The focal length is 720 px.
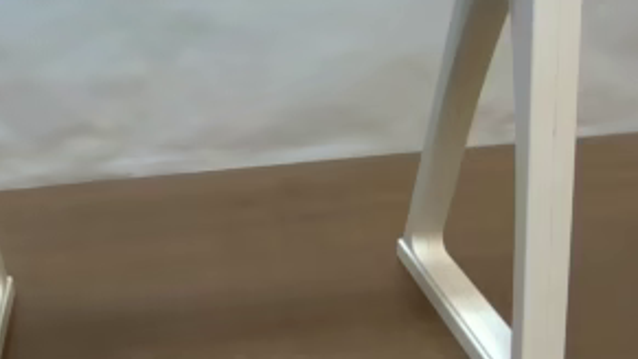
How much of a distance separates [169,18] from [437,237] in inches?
10.80

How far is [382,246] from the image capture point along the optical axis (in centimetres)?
50.9

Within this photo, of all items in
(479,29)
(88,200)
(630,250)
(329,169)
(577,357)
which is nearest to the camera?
(479,29)

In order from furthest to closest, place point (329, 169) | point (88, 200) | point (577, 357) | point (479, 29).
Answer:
point (329, 169), point (88, 200), point (577, 357), point (479, 29)

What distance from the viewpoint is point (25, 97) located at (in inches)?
22.14

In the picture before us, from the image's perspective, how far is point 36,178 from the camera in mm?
586

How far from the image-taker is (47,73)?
56.1cm

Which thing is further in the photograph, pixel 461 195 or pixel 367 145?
pixel 367 145

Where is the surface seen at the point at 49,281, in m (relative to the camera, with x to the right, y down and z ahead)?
(-0.179, 0.067, 0.454)

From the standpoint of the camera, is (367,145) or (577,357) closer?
(577,357)

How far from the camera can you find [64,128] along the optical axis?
0.578 metres

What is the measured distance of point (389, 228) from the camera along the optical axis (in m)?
0.533

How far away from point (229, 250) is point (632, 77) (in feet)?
1.346

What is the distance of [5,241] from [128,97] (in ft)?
0.518

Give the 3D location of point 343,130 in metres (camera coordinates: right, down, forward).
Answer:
(0.018, -0.041, 0.637)

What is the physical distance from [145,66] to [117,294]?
0.702 feet

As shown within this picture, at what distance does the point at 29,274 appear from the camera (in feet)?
1.513

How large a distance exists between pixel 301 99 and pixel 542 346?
332 mm

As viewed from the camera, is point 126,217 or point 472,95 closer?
point 472,95

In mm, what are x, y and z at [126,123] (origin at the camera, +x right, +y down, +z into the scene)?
(-161, -47, 590)

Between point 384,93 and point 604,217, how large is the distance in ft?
0.644

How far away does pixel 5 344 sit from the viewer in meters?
0.391

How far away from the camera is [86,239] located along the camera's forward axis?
504mm
